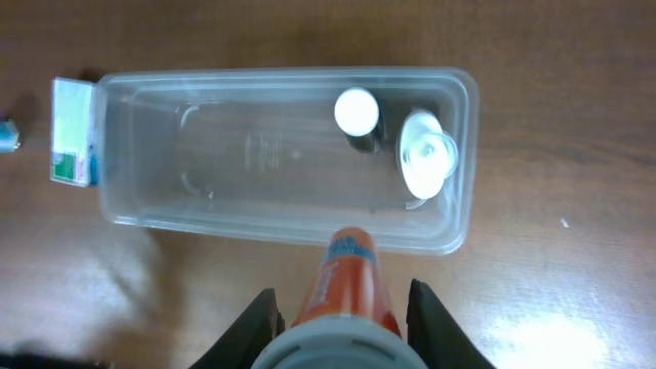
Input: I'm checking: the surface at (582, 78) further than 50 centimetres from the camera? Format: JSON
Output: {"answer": false}
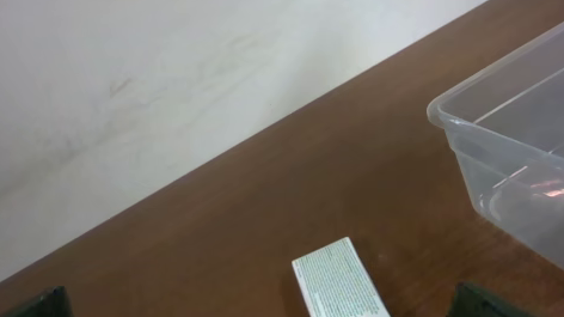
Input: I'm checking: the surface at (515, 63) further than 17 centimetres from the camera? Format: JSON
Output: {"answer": true}
